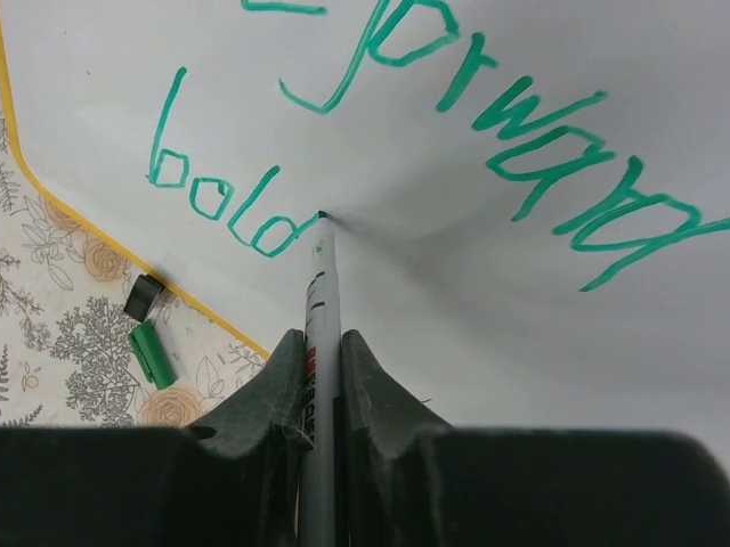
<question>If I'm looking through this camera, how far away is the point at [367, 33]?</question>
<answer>about 13.7 cm</answer>
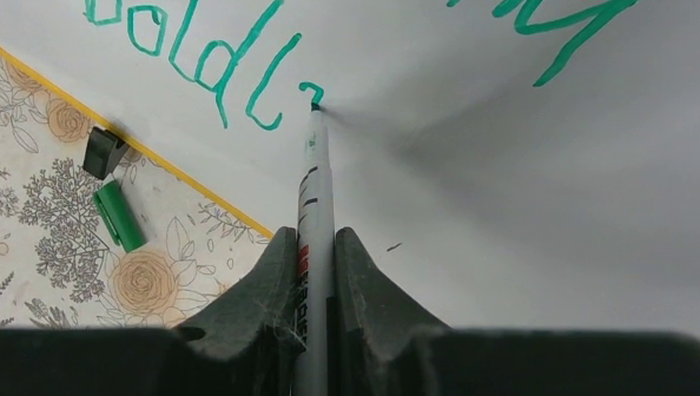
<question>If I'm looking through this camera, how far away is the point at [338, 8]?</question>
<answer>about 14.9 cm</answer>
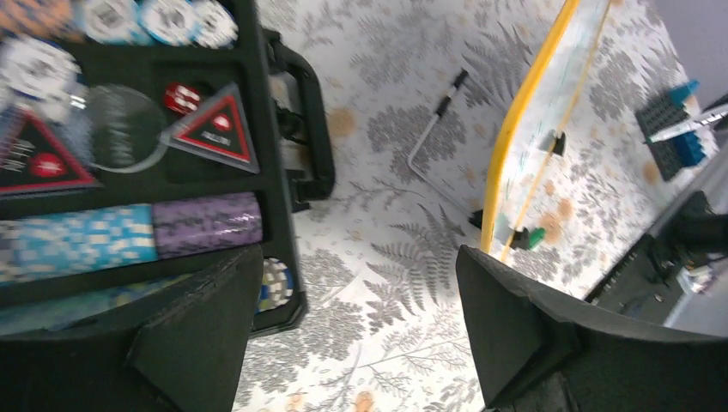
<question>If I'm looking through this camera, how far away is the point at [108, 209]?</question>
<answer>about 23.7 cm</answer>
